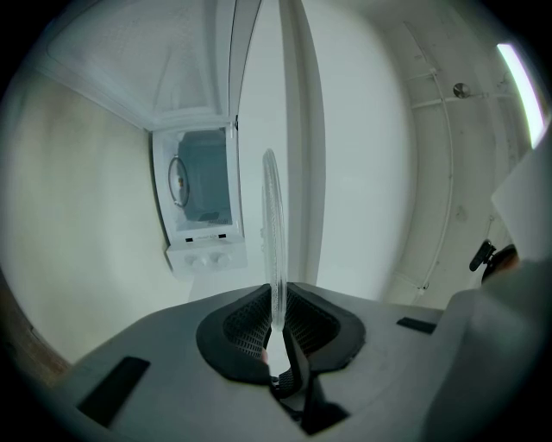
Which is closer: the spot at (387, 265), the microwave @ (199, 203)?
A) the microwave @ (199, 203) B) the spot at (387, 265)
A) the microwave @ (199, 203)
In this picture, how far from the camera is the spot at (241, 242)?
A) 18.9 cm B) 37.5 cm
B) 37.5 cm
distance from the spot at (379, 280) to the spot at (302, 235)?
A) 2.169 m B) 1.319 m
B) 1.319 m
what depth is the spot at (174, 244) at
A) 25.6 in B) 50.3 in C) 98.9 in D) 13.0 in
D) 13.0 in
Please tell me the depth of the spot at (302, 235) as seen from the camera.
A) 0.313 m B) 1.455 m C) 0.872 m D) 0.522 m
C) 0.872 m
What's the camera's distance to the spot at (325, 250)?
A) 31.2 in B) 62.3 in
A) 31.2 in
